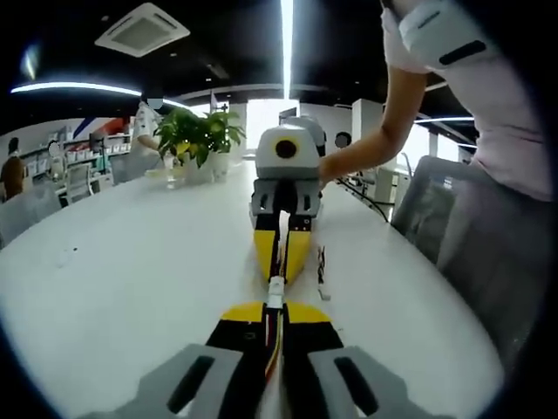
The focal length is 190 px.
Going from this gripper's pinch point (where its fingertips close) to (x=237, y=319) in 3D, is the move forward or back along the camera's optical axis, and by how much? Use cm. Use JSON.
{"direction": "back", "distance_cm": 4.3}

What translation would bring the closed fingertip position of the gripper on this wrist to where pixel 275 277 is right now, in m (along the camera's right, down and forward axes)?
(0.001, 0.001, 0.025)

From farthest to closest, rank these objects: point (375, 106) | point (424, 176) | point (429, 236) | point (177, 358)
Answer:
point (375, 106)
point (424, 176)
point (429, 236)
point (177, 358)

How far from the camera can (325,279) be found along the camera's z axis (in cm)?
18.8

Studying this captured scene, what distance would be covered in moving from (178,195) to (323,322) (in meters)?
0.548

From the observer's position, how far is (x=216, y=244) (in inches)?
9.88

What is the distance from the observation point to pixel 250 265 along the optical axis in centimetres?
20.9

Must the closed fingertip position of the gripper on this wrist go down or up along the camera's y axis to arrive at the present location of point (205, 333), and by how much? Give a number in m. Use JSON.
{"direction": "down", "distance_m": 0.042}

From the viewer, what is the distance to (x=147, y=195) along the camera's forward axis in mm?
523

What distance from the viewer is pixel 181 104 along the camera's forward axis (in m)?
4.438

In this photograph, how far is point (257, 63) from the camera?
298.9 cm

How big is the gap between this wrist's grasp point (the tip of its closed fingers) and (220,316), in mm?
60

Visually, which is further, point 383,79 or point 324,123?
point 324,123

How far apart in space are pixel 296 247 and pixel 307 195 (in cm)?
7.4

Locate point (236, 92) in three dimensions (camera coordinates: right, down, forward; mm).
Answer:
(-1188, -3569, 4328)

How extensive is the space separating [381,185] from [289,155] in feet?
12.429

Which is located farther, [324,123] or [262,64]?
[324,123]

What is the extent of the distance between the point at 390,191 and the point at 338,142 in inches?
66.92

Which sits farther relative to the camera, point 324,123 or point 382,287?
point 324,123

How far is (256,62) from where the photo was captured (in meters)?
2.949

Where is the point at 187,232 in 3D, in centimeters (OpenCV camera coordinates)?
(-15.0, 2.7, 28.1)

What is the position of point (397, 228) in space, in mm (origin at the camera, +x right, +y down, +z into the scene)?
(242, 24, 318)

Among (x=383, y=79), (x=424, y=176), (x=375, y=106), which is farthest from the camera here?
(x=375, y=106)

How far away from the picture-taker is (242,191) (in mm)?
553

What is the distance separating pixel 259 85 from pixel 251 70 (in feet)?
2.464

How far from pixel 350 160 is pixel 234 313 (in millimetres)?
324

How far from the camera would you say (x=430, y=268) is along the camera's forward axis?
18.7cm
